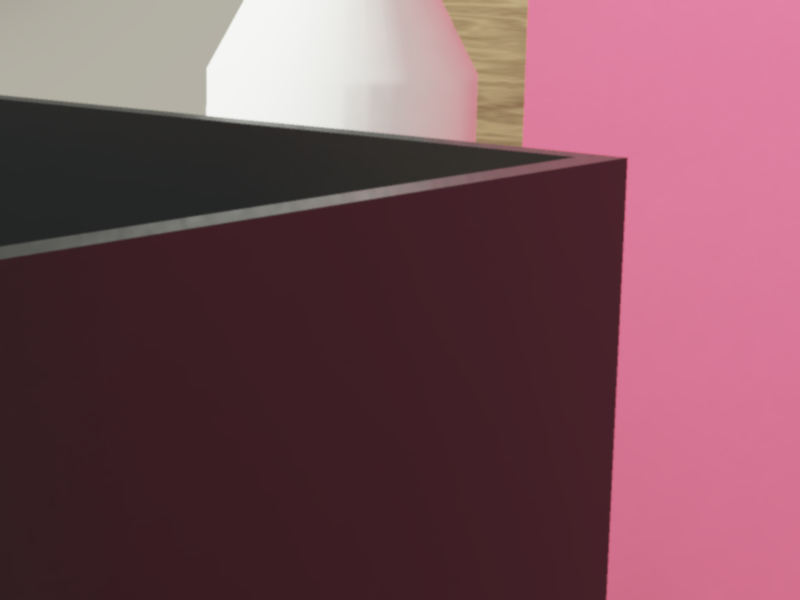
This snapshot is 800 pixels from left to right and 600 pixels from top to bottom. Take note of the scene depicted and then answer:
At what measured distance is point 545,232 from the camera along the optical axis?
1.735 feet

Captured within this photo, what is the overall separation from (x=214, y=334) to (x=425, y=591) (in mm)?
111

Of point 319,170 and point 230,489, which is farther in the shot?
point 319,170

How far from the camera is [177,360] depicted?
41.5cm

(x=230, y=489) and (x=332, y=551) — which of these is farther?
(x=332, y=551)

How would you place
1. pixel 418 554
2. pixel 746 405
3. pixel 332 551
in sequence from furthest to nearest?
pixel 746 405 > pixel 418 554 > pixel 332 551

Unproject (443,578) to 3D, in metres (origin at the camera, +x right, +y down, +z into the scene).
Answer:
(0.011, 0.069, 0.509)

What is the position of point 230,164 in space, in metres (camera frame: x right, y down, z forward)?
(-0.051, -0.041, 0.627)

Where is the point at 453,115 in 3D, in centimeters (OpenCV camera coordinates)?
(1.7, -5.8, 64.8)

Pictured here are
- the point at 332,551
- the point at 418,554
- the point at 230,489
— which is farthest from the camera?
the point at 418,554

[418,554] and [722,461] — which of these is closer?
[418,554]

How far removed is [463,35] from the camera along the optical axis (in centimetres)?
178.0

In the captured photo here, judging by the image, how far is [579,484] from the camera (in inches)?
22.09

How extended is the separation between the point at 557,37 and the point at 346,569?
0.654 meters

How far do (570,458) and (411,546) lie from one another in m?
0.076

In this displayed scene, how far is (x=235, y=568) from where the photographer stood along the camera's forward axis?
439 millimetres

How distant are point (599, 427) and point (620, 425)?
0.488 meters

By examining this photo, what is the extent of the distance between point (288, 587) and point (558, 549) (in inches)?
4.75

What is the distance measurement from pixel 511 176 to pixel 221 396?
117 millimetres

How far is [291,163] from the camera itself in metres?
0.613

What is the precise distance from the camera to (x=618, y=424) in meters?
1.052

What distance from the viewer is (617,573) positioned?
41.74 inches

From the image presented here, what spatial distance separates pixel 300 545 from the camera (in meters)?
0.458
